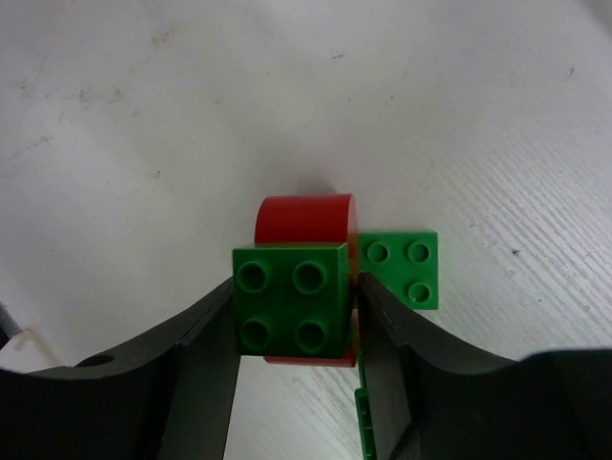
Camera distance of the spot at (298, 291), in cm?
10.9
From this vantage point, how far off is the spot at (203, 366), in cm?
9.4
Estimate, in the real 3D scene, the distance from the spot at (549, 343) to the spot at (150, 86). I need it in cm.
20.9
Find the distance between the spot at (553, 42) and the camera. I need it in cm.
15.3
